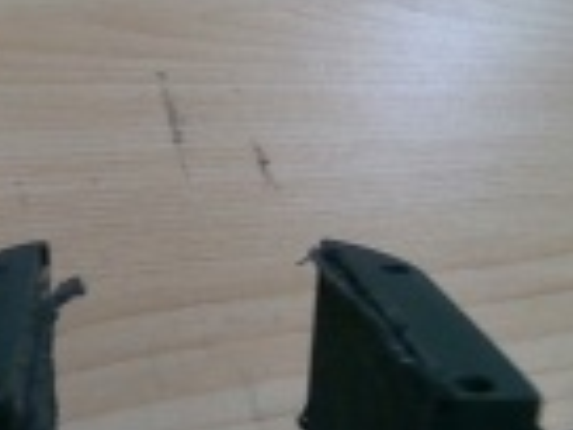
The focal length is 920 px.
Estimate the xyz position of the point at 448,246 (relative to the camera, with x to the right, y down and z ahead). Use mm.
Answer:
(37, 8, 234)

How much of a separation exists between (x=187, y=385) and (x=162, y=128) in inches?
3.10

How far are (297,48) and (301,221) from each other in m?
0.068

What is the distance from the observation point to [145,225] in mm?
218

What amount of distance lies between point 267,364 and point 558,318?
0.233 feet

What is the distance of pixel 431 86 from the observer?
0.276 meters

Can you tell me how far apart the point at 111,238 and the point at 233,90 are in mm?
65

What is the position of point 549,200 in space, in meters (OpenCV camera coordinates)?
(0.065, -0.003, 0.253)

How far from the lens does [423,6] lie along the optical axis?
30.3 centimetres

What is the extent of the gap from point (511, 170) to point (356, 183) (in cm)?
4.3

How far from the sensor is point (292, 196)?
0.235 metres

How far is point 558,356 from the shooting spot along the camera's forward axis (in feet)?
0.717

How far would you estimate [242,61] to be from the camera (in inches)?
10.52

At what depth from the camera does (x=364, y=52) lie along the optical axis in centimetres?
28.1

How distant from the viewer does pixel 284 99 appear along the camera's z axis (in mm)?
260

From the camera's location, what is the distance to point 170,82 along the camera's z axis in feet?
0.838

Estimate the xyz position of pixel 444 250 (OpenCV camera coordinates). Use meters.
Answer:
(0.036, 0.009, 0.233)

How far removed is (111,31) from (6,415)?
211 mm
